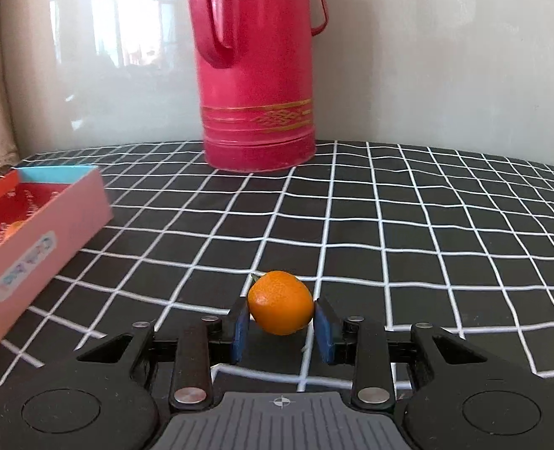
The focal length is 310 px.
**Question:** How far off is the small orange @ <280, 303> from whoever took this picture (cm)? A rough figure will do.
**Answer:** 12 centimeters.

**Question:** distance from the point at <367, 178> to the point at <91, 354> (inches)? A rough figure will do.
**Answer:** 12 inches.

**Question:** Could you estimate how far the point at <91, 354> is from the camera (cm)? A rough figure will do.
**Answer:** 7 centimeters.

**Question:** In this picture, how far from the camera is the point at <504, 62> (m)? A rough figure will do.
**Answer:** 0.33 meters.

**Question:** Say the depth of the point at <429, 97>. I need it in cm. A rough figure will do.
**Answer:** 39 centimeters.

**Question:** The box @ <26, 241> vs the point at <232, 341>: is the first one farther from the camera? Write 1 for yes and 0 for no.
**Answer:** 1

